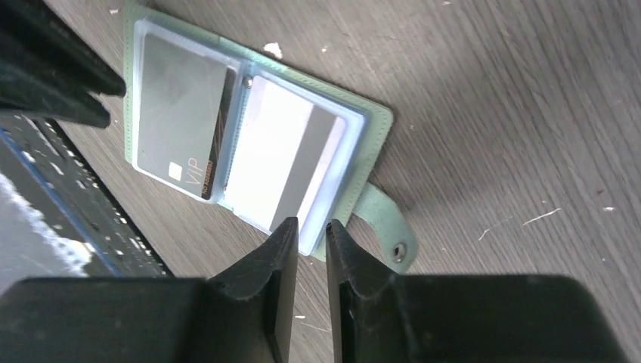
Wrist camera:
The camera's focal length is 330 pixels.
[request] aim check on the card holder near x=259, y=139, tolerance 5.1 centimeters
Answer in JSON.
[reply] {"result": true}
[request] Ignoring left-right and up-down, how far ahead of the fingers along the gripper's pointing direction is the card holder (cm)? Roughly is fine. Answer in JSON.
[reply] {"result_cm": 5}
